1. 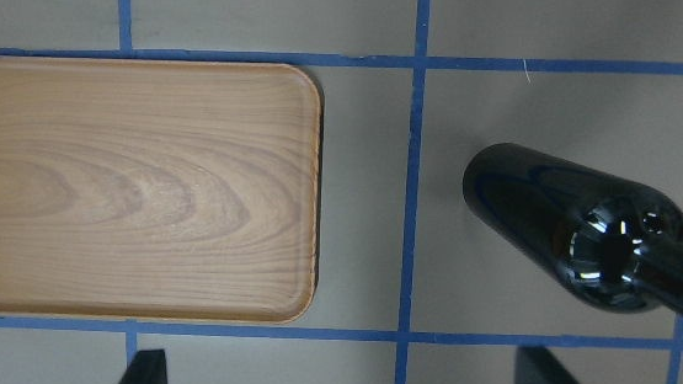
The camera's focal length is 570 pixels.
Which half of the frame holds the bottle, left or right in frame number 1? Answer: right
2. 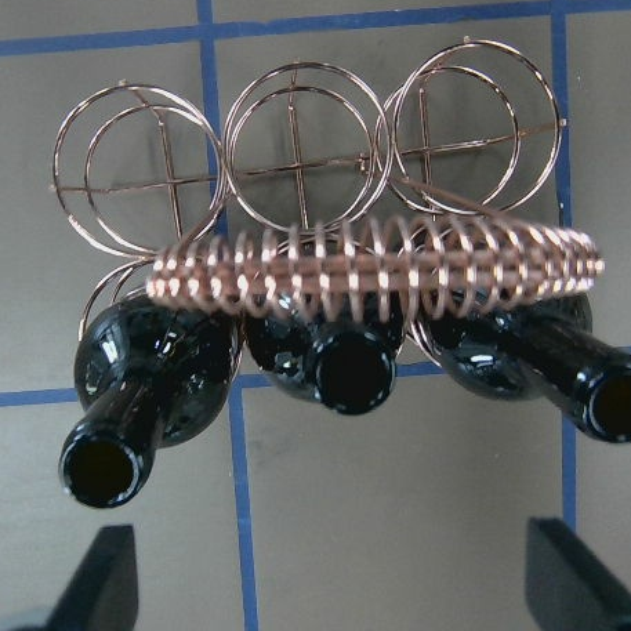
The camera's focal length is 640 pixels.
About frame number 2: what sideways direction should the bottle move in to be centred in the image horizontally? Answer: right
